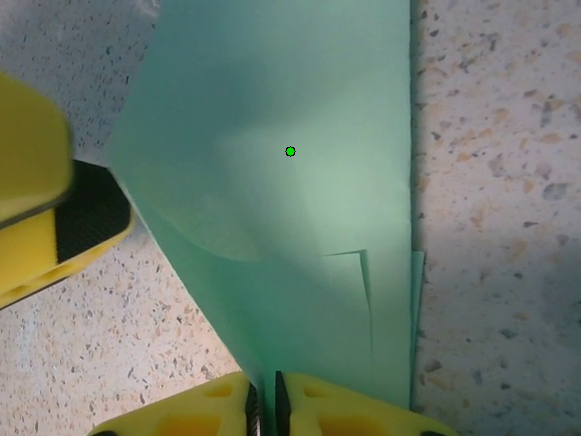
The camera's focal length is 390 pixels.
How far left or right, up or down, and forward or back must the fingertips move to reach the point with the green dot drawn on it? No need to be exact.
right 1 centimeter, up 5 centimeters, forward 4 centimeters
